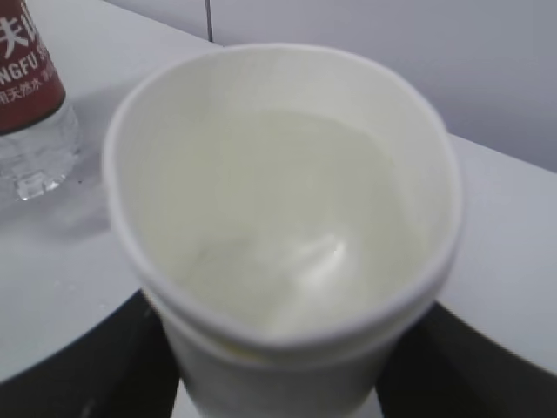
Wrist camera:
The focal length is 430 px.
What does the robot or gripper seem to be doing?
Gripping or picking up a cup.
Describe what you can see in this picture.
A pale paper cup fills the middle of the view, with dark gripper fingers on either side of its lower part. Part of a clear bottle with a dark red label stands at the upper left. The surface and background are plain and pale grey.
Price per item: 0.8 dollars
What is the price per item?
The price per item is 0.8 dollars.
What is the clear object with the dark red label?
It is a plastic bottle, only partly in view.
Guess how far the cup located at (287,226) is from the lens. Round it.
That's 0.14 metres.
